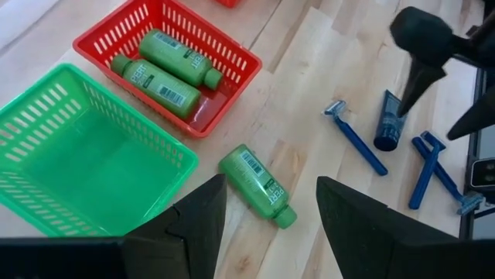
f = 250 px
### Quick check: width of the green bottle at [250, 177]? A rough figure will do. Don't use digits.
thirty-five millimetres

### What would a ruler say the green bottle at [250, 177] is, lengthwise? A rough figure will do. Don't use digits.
ninety-seven millimetres

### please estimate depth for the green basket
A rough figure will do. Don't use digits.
two hundred forty-nine millimetres

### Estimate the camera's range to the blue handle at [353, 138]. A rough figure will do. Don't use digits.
three hundred twenty-seven millimetres

